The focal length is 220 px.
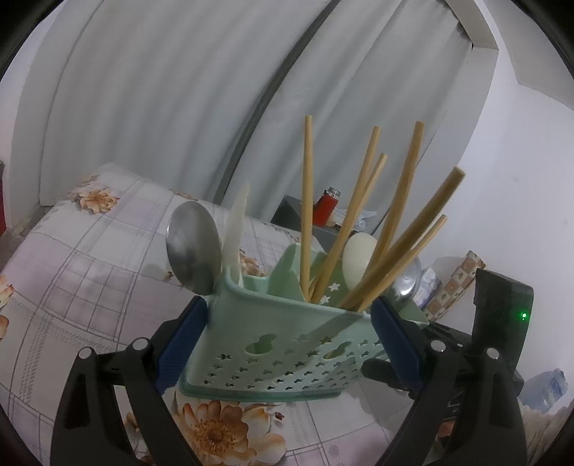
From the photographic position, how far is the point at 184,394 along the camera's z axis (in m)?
0.13

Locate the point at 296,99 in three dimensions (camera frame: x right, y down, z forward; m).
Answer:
(0.035, -0.545, 0.725)

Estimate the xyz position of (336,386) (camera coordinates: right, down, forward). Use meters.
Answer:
(0.050, 0.148, 0.186)

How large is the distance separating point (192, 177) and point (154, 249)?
0.64 m

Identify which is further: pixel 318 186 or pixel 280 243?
pixel 318 186

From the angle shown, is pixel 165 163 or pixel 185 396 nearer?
pixel 185 396

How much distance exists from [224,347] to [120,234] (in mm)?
253

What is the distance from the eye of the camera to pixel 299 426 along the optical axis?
6.43 inches

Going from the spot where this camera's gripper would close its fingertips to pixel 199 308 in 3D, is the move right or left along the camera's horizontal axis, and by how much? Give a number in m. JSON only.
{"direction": "left", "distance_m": 0.044}

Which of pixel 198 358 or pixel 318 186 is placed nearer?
pixel 198 358

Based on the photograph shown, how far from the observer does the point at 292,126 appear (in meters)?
0.81

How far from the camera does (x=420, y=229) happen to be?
94 millimetres

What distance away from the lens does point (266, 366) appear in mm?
134

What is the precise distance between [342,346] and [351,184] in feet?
3.73

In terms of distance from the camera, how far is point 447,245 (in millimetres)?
1083

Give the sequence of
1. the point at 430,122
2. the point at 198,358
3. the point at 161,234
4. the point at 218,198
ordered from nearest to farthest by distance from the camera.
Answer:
the point at 198,358 < the point at 161,234 < the point at 218,198 < the point at 430,122

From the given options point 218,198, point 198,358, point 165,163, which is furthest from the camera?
point 218,198

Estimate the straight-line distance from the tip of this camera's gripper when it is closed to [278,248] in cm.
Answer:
32.9

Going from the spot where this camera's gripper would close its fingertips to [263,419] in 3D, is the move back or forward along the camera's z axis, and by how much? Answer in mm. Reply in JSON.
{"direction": "forward", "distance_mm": 25}

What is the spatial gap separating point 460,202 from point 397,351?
1404 millimetres

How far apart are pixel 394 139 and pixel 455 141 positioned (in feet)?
1.51

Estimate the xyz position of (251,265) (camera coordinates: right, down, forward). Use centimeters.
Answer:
(-6.1, 4.1, 37.1)

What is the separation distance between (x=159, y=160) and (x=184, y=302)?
0.73 metres

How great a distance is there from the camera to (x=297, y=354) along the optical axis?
132mm

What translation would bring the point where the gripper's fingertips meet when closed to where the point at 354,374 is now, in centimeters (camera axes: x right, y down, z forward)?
(6.5, 9.5, 4.8)

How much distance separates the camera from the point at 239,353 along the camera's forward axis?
12.0cm

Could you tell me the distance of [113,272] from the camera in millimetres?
198
